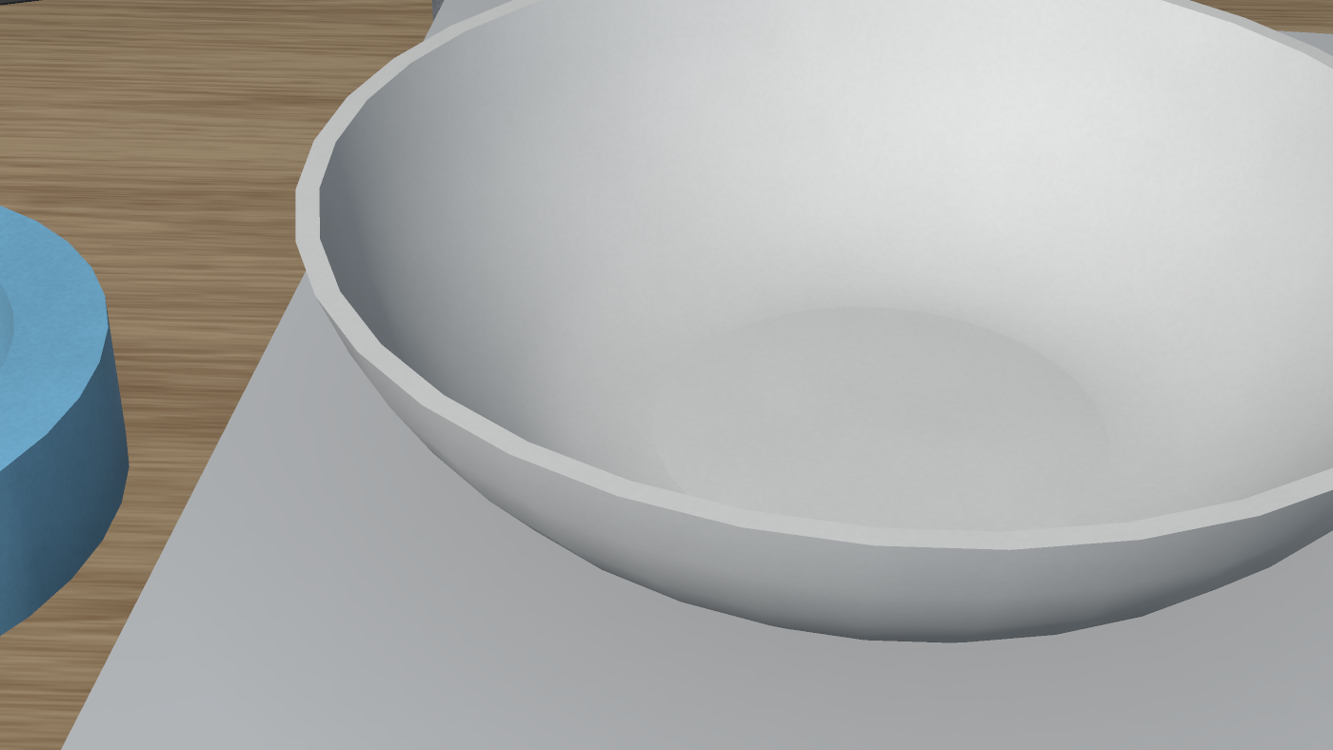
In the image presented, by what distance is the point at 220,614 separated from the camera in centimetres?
27.3

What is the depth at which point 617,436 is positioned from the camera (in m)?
0.30

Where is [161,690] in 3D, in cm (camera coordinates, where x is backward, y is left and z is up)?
(-26.1, 6.1, -3.8)

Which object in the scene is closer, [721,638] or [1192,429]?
[721,638]

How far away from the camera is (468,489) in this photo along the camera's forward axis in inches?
11.65

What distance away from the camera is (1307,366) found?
0.968ft

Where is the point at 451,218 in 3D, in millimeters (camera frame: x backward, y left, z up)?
(-310, 31, 22)

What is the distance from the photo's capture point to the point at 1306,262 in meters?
0.31

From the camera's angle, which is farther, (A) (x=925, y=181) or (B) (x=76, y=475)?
(A) (x=925, y=181)

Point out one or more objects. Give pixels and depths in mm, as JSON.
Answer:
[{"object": "bowl", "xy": [855, 297], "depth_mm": 332}]

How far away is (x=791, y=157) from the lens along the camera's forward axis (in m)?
0.34

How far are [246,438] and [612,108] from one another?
0.08m

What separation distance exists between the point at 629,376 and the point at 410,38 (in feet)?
0.51

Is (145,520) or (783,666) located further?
(145,520)

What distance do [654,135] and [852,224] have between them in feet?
0.11

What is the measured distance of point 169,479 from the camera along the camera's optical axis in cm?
31.4

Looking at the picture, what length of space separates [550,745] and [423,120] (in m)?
0.10

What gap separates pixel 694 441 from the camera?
29.9 centimetres
